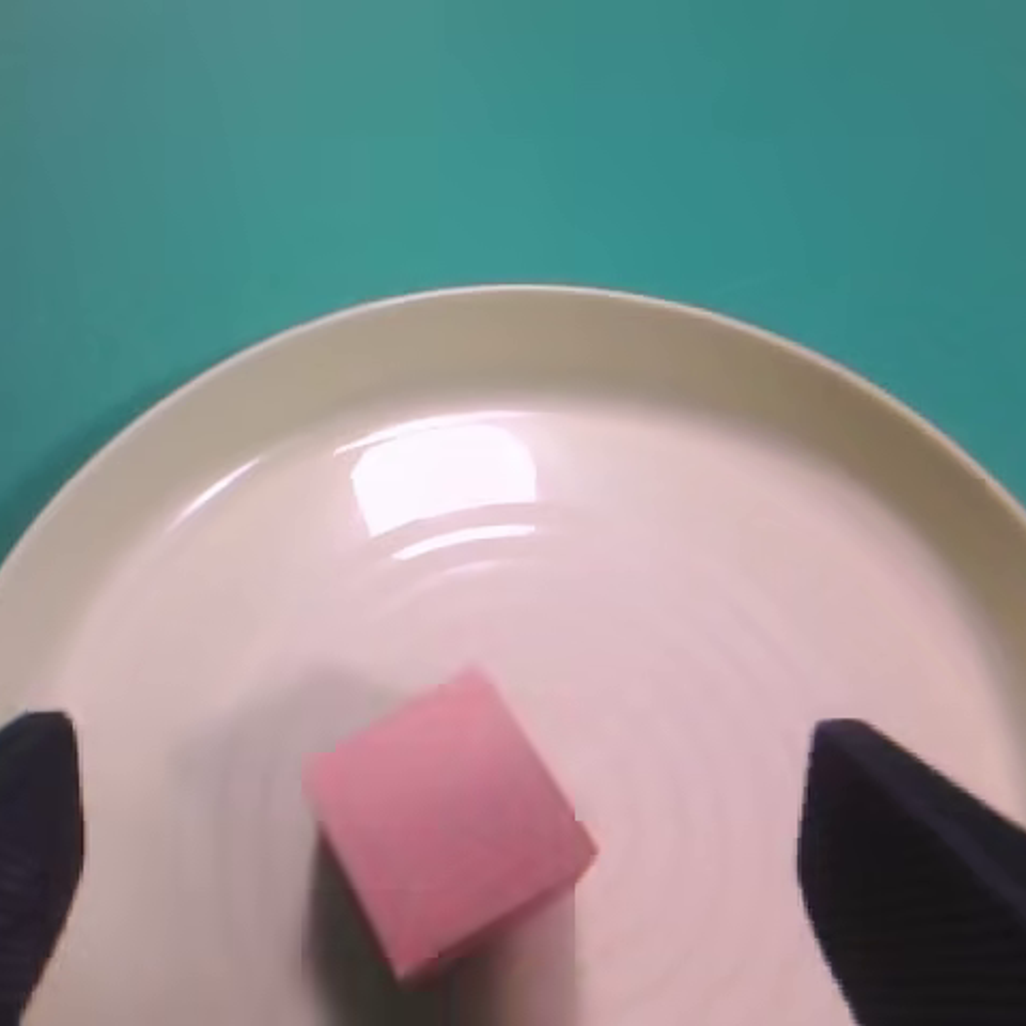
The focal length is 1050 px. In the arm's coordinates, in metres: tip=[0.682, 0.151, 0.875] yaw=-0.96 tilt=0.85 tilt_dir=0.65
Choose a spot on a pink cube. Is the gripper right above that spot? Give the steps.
Pink cube: pixel (445, 819)
Where the gripper would land: (437, 737)
Offset right in the picture ≈ 0.002 m
Offset up in the picture ≈ -0.011 m
Picture right, in the arm's axes = (cos(yaw), sin(yaw)) = (cos(-0.96), sin(-0.96)) = (0.574, -0.819)
Picture up, in the arm's axes = (-sin(yaw), cos(yaw)) = (0.819, 0.574)
Move = offset right × picture right + offset up × picture up = 0.002 × (0.574, -0.819) + (-0.011) × (0.819, 0.574) = (-0.008, -0.008) m
Target = tip + move = (0.682, 0.151) + (-0.008, -0.008) = (0.674, 0.143) m
Distance to move = √((-0.008)² + (-0.008)²) = 0.011 m
Lined up (within 0.02 m)? 0.011 < 0.02, so yes
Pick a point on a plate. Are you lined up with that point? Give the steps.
Plate: pixel (719, 428)
Where the gripper would land: (437, 737)
Offset right in the picture ≈ 0.055 m
Offset up in the picture ≈ 0.065 m
Picture right, in the arm's axes = (cos(yaw), sin(yaw)) = (cos(-0.96), sin(-0.96)) = (0.574, -0.819)
Picture up, in the arm's axes = (-sin(yaw), cos(yaw)) = (0.819, 0.574)
Move = offset right × picture right + offset up × picture up = 0.055 × (0.574, -0.819) + 0.065 × (0.819, 0.574) = (0.085, -0.008) m
Target = tip + move = (0.682, 0.151) + (0.085, -0.008) = (0.767, 0.143) m
Distance to move = √(0.085² + (-0.008)²) = 0.085 m
Lined up (within 0.02 m)? 0.085 ≥ 0.02, so no
